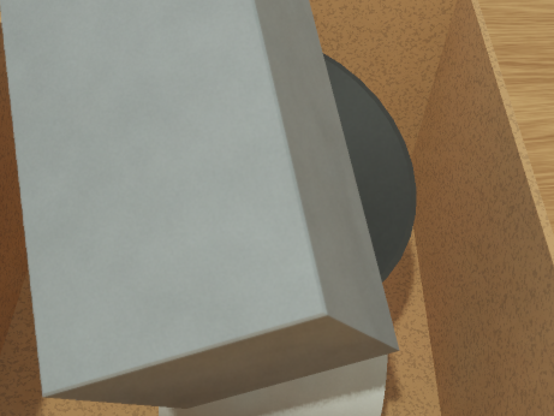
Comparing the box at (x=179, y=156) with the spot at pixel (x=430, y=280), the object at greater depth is the spot at pixel (x=430, y=280).
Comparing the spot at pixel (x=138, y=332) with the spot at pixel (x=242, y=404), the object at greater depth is the spot at pixel (x=242, y=404).
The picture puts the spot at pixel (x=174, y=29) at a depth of 25.3 cm.
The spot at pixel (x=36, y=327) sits 24.2 cm from the camera.
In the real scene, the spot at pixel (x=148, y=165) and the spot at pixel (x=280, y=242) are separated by 4.9 cm, point to point.
